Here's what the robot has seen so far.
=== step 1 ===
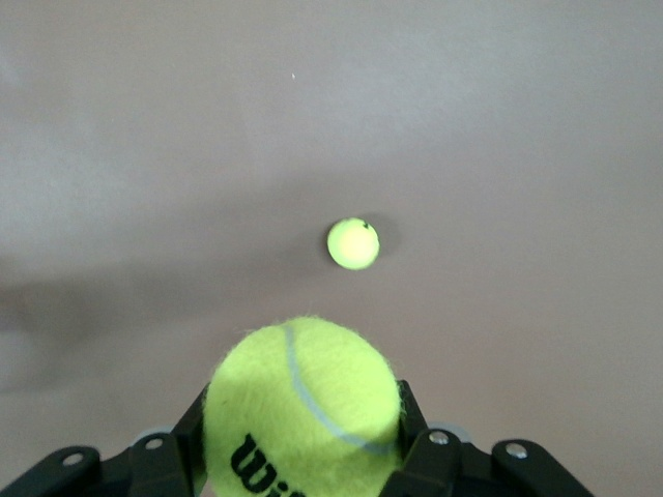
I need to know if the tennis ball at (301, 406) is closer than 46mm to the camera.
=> Nope.
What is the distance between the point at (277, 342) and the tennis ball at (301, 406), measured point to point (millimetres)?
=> 22mm.
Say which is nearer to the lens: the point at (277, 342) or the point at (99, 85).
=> The point at (277, 342).
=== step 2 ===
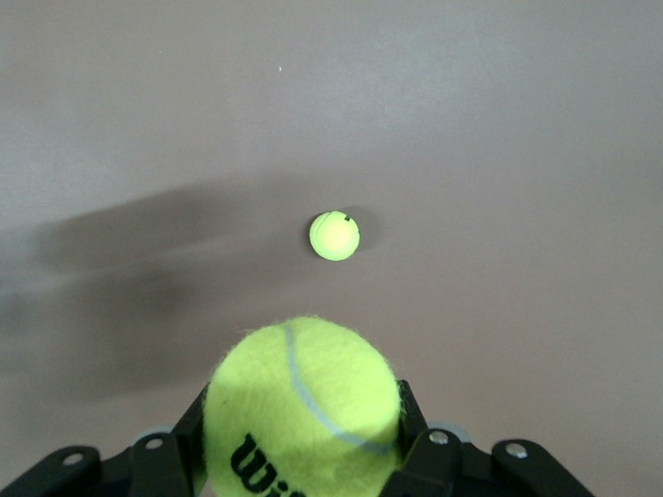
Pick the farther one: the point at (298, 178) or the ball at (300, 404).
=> The point at (298, 178).
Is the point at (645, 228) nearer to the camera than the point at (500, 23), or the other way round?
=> The point at (500, 23).
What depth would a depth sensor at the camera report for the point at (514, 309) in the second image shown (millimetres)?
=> 625mm.
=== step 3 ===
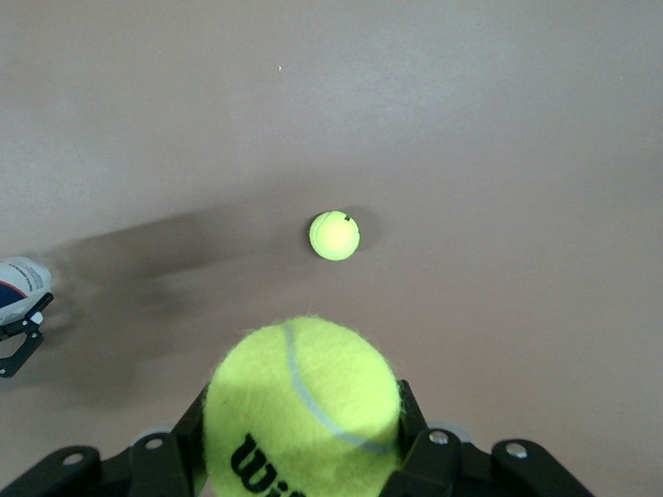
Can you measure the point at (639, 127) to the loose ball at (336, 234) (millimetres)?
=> 451mm.
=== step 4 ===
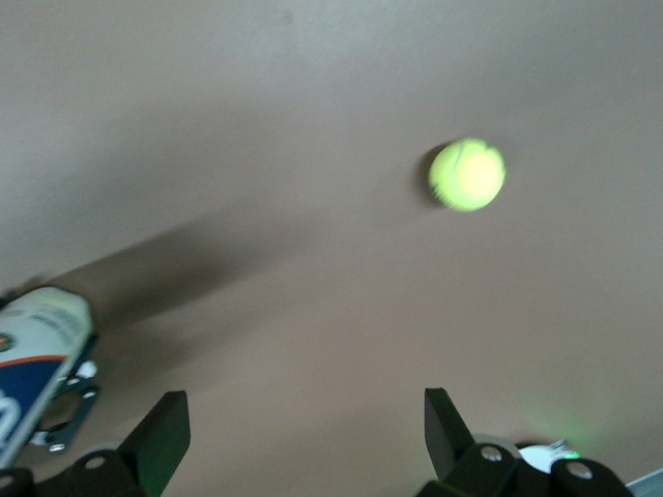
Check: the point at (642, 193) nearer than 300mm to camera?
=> Nope.
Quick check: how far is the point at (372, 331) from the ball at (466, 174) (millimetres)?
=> 218mm.
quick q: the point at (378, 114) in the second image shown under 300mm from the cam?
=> Nope.
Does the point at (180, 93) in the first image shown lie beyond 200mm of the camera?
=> Yep.
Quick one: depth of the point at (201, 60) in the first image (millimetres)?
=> 511mm.
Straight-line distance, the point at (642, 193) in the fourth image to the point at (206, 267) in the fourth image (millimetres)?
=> 519mm.
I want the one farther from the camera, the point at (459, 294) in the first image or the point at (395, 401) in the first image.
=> The point at (459, 294) in the first image.
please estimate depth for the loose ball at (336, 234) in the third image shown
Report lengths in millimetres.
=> 525mm.
